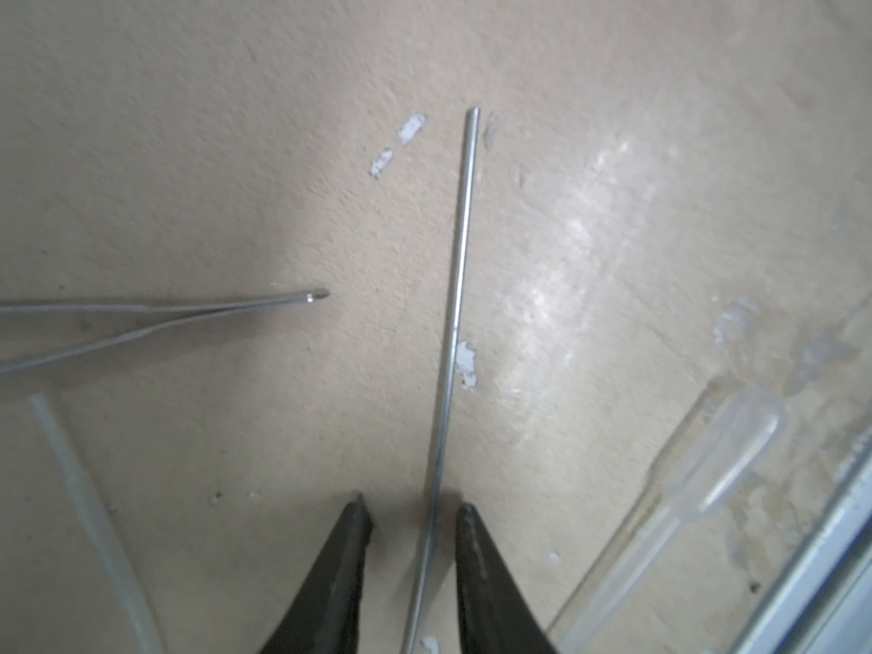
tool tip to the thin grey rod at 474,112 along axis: 3 cm
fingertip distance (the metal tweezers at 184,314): 7 cm
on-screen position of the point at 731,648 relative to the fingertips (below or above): below
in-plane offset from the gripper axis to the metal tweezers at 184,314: left 5 cm, up 5 cm
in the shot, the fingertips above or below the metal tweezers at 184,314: below
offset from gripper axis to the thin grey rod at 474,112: right 1 cm, up 9 cm
